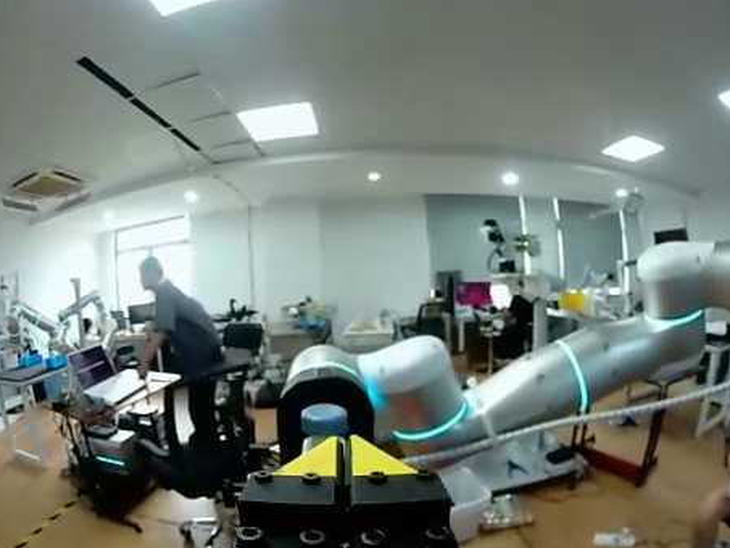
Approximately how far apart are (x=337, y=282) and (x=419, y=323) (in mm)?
1318

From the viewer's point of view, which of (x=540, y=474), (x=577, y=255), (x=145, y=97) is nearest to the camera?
(x=540, y=474)

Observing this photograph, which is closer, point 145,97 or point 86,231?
point 145,97

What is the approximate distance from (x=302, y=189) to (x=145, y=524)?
4.112 meters

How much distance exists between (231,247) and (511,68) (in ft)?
14.097

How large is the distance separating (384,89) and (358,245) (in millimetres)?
2883

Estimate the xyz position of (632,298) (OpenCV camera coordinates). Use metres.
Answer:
(3.865, 0.225, 3.818)

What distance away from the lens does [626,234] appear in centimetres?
500.2

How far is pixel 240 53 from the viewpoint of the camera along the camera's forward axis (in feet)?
5.372

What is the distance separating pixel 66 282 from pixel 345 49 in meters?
4.969

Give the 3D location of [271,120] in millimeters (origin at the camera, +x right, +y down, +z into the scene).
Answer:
(-735, -1278, 2531)

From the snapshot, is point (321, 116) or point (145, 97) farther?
point (321, 116)

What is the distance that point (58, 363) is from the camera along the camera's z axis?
187.0 cm

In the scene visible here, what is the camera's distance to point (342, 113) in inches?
104.59

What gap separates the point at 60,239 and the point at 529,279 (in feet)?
19.127

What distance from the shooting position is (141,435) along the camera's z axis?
1779 mm

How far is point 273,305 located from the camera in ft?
15.700

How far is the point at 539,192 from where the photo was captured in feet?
16.042

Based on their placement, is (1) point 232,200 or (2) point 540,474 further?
(1) point 232,200

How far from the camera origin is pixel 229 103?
7.220 feet

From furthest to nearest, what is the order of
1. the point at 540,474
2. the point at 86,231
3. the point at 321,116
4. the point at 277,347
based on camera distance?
the point at 86,231 → the point at 277,347 → the point at 321,116 → the point at 540,474

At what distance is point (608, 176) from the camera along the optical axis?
12.235 feet

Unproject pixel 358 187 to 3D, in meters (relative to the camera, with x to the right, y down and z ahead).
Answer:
(-0.077, -1.185, 4.597)
